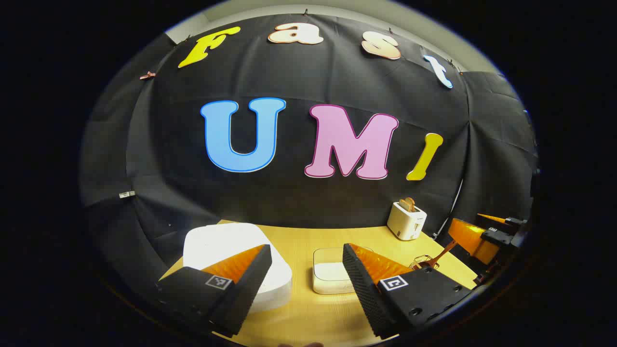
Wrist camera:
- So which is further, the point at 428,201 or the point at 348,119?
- The point at 428,201
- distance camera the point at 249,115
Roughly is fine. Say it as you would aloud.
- Forty-seven centimetres
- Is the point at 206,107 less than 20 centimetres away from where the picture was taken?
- No
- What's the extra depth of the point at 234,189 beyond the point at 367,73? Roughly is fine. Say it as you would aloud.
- Seventeen centimetres
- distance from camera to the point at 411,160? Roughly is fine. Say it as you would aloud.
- Fifty-eight centimetres
